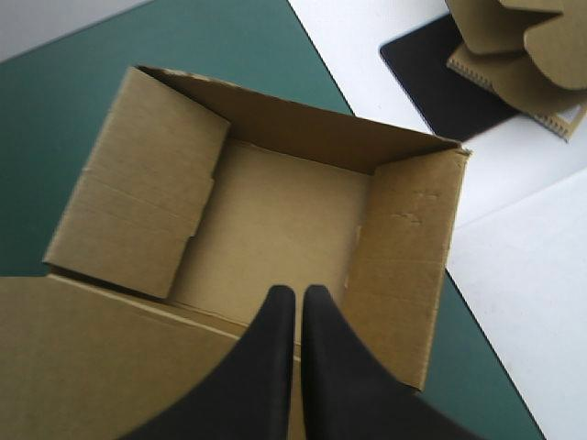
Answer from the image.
Q: Compare the depth of the surface at x=328, y=199 and the surface at x=432, y=291; which is closer to the camera?
A: the surface at x=432, y=291
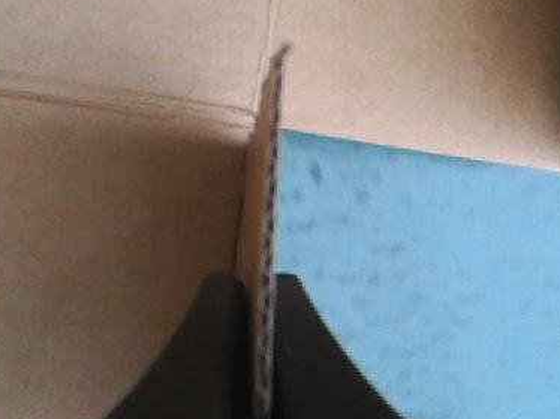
Q: Compare the depth of the surface at x=223, y=341 and the surface at x=92, y=72; which is closer to the camera?
A: the surface at x=223, y=341
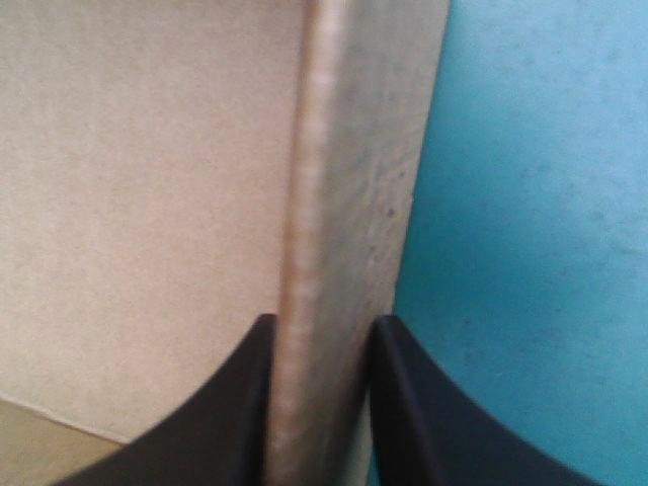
Q: Compare the depth of the surface at x=477, y=471 and the surface at x=547, y=307; which is closer to the camera?
A: the surface at x=477, y=471
